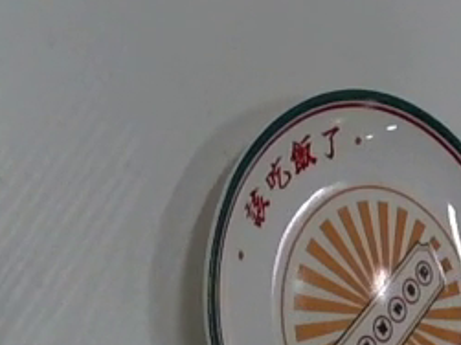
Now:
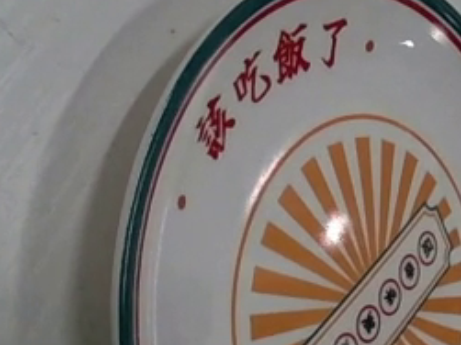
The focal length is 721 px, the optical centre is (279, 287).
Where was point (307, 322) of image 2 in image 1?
[335, 328]
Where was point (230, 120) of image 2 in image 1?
[266, 201]
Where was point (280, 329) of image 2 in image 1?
[316, 334]
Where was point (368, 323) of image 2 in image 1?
[382, 328]
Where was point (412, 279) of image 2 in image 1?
[414, 296]
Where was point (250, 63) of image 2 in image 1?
[275, 165]
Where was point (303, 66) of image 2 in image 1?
[312, 161]
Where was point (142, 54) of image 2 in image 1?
[208, 169]
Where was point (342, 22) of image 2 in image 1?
[335, 129]
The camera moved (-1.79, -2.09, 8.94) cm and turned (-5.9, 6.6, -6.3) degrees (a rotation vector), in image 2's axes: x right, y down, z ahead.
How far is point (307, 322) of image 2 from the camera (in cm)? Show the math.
Same point in image 1: (335, 328)
Lens distortion: small
Corrected for the turn = (335, 328) rotated by (5.9, -6.6, 6.3) degrees = (251, 255)
Parallax in y = 255 - 322 = -67 px
Pixels from centre = 255 - 287 = -32 px
Depth = (focal length × move down - pixels from centre × move ahead) / parallax = (721 × (-2.09) - (-32) × 8.94) / (-67) = (-1506.89 - (-286.08)) / (-67) = -1220.81 / (-67) = 18.2 cm
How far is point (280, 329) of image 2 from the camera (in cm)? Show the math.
Same point in image 1: (316, 334)
Lens distortion: small
Corrected for the turn = (316, 334) rotated by (5.9, -6.6, 6.3) degrees = (232, 259)
Parallax in y = 259 - 329 = -70 px
Pixels from centre = 259 - 287 = -28 px
Depth = (focal length × move down - pixels from centre × move ahead) / parallax = (721 × (-2.09) - (-28) × 8.94) / (-70) = (-1506.89 - (-250.32)) / (-70) = -1256.57 / (-70) = 18.0 cm
